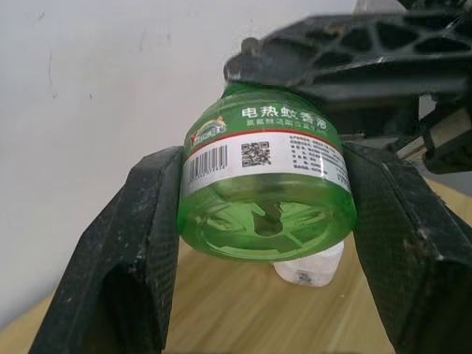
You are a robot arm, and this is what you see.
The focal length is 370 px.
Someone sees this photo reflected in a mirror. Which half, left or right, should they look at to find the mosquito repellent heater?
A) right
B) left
B)

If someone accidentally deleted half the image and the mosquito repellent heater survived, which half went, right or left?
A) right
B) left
B)

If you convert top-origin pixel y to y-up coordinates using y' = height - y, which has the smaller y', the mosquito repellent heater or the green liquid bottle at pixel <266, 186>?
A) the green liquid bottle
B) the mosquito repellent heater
B)

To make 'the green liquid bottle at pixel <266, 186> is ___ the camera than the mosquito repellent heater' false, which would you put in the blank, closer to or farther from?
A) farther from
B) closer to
A)

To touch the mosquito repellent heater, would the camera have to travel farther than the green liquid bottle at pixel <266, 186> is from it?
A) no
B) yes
B)

